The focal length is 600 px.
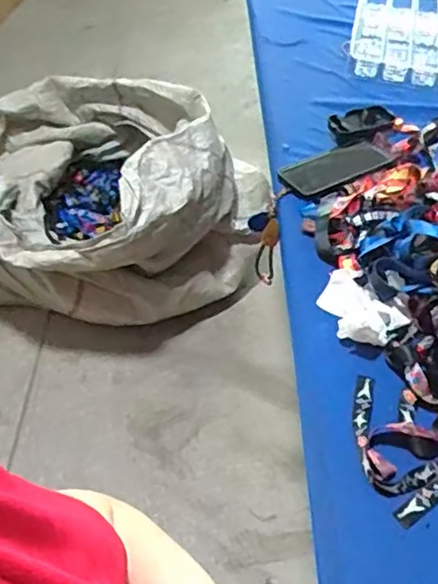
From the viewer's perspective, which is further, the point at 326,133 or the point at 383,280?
the point at 326,133

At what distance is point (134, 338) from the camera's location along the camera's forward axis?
160.1 cm

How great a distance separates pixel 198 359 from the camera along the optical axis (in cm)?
157.8

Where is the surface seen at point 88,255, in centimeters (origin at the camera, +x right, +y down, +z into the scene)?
(-26.7, -7.4, 125.1)

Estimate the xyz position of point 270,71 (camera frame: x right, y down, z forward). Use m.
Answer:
(0.097, -0.411, 1.144)

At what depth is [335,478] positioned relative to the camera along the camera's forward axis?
58.6cm

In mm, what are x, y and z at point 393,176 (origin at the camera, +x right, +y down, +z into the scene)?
(245, -162, 849)

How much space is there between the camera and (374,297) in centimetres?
71.7

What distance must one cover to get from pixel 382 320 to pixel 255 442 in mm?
791

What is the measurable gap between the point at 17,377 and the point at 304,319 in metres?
0.984

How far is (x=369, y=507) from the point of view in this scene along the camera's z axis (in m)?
0.564

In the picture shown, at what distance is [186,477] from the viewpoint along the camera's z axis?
1313 mm

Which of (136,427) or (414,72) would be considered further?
(136,427)

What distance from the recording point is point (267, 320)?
5.209 ft

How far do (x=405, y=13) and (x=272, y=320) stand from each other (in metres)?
0.770

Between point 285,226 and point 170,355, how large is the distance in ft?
2.673

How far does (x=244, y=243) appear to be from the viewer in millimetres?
1635

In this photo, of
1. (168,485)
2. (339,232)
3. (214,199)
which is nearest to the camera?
(339,232)

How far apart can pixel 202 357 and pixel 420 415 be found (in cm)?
98.7

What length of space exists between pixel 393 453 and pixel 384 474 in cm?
2.7

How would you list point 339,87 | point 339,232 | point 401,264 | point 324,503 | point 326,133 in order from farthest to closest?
point 339,87, point 326,133, point 339,232, point 401,264, point 324,503

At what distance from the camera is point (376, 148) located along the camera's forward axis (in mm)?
941

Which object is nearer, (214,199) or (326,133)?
(326,133)
